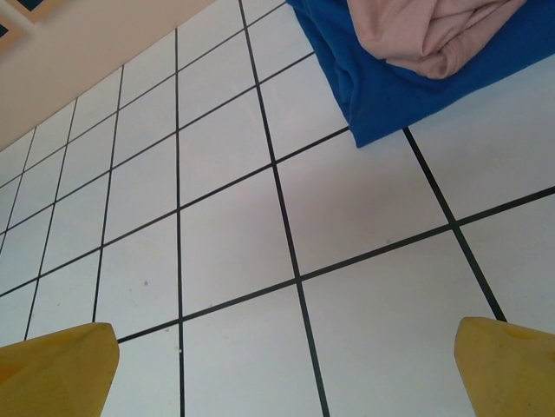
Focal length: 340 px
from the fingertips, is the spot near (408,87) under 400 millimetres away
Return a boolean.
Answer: true
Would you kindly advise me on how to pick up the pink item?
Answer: Pinch a raised fold gently and lift it slowly so that it doesn't drag the blue item along.
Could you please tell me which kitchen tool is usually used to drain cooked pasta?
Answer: A colander
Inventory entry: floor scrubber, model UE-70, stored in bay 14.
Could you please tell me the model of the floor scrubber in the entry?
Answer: It's model UE-70.
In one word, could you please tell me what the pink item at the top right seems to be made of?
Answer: Fabric
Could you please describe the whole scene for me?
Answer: The view looks down at an angle on a white tiled surface with dark grout lines. A crumpled pink item lies on top of a blue one at the top right, and a plain pale wall is visible at the top left. Two yellow gripper fingers reach in from the lower corners.
